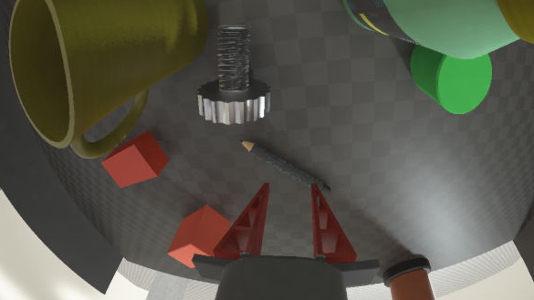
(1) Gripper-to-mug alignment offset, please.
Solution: The offset is 6.0 centimeters left and 11.4 centimeters up.
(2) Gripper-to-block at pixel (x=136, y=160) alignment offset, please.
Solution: The offset is 14.6 centimeters left and 1.7 centimeters up.
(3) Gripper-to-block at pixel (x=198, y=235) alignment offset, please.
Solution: The offset is 9.5 centimeters left and 6.5 centimeters down.
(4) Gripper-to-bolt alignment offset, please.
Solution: The offset is 3.3 centimeters left and 8.5 centimeters up.
